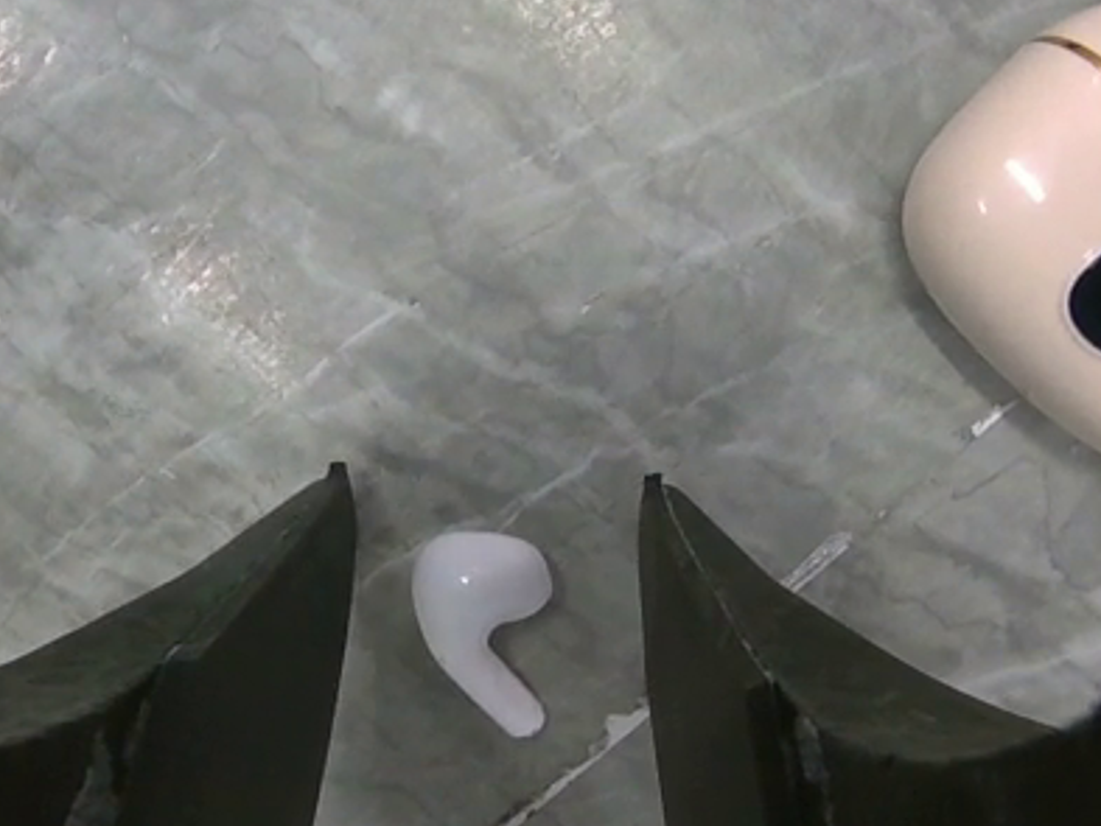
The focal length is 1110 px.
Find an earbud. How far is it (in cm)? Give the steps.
Position in the image: (474, 578)
Endpoints: (474, 701), (485, 533)
Apparent size = sqrt((485 - 474)^2 + (701 - 533)^2) = 168 px
True size ≈ 2.4 cm
Distance = focal length * true size / apparent size = 1110 * 2.4 / 168 = 15.9 cm
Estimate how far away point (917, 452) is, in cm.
15.2
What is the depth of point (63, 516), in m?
0.157
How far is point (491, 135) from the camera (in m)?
0.148
